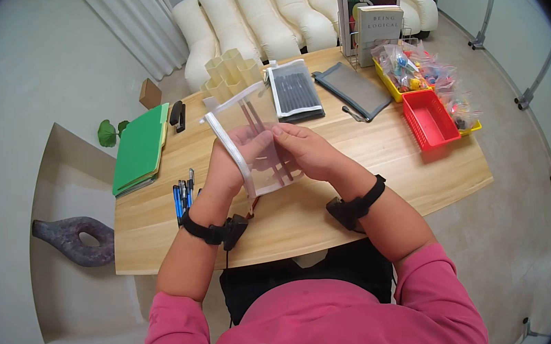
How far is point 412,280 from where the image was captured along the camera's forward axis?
0.26m

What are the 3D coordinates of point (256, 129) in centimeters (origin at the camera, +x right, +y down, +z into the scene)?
(-3.4, -7.5, 36.9)

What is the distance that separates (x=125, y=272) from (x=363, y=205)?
0.68 meters

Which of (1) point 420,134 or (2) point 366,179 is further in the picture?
(1) point 420,134

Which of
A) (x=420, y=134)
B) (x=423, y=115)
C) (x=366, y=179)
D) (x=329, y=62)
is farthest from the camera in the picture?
(x=329, y=62)

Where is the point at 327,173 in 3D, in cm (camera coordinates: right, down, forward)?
(8.8, 0.2, 34.9)

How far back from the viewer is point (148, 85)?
166.6 cm

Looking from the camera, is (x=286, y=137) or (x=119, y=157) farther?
(x=119, y=157)

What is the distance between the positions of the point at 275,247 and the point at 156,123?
577mm

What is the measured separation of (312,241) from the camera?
0.42 meters

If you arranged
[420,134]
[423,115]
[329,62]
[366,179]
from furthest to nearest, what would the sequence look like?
[329,62], [423,115], [420,134], [366,179]

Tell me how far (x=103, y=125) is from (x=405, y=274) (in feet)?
5.20

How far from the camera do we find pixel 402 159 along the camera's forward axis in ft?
1.45

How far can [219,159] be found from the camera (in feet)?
1.08

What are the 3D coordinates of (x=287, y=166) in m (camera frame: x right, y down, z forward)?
(0.023, -0.010, 0.404)

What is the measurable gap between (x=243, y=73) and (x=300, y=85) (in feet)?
0.56

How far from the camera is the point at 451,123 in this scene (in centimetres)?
38.3

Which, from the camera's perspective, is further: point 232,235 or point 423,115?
point 423,115

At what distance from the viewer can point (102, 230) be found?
3.119 ft

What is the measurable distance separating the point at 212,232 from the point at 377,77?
59.9 cm

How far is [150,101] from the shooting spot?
150.4cm

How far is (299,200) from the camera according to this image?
0.46 meters

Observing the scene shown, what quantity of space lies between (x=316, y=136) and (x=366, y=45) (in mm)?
384
